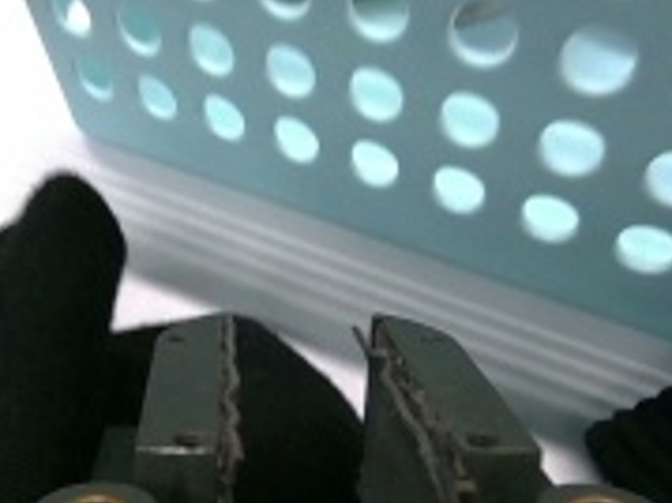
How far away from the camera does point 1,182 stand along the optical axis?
0.17 metres

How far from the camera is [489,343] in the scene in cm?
14.6

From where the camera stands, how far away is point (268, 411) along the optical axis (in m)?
0.10

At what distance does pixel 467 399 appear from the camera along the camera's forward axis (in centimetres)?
8.4

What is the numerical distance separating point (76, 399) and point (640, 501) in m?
0.06

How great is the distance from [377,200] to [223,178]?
3.5 cm

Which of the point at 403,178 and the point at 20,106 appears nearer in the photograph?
the point at 403,178

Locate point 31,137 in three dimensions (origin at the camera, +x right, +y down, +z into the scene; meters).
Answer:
(-0.070, -0.026, 0.182)

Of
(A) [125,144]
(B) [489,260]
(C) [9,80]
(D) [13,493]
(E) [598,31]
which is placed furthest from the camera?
(C) [9,80]

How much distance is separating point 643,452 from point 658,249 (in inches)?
1.19

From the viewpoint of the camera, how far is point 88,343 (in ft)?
0.30

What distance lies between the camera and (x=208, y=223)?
0.17m

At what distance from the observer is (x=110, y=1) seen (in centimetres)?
14.1

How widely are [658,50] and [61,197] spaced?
0.246 feet

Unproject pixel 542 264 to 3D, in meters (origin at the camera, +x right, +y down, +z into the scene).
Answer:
(0.034, 0.003, 0.143)

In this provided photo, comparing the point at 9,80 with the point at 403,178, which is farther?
the point at 9,80

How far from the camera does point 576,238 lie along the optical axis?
13.5cm

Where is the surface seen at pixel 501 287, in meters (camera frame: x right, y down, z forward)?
(0.029, 0.007, 0.152)

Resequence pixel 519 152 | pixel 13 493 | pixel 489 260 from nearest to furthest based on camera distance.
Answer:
pixel 13 493 < pixel 519 152 < pixel 489 260

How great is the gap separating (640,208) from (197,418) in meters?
0.08

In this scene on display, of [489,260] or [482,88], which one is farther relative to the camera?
[489,260]

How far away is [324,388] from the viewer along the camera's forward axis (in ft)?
0.38
